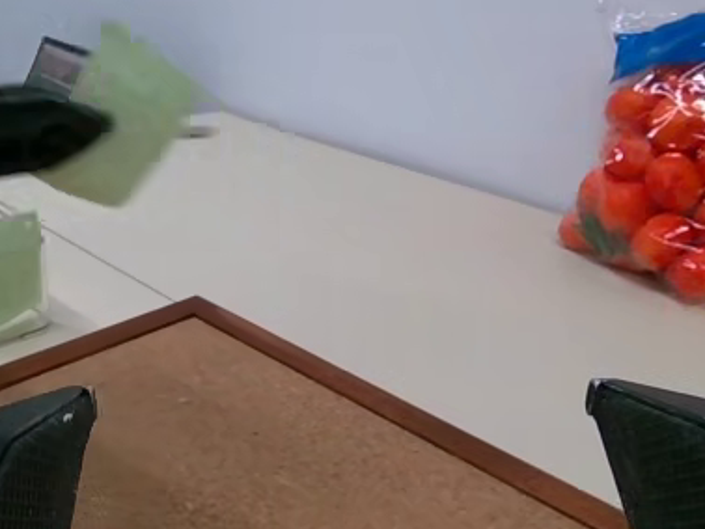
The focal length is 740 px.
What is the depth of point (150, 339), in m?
0.41
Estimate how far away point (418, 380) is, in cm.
40.7
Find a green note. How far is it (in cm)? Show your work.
Location: (116, 112)
Endpoints: (88, 198), (155, 52)
Size in the image = sqrt((155 - 88)**2 + (198 - 52)**2) = 161 px
Real size ~ 6.8 cm
Distance from the camera = focal length * real size / size in the image = 740 * 6.8 / 161 = 31.3 cm
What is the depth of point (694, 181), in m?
0.50
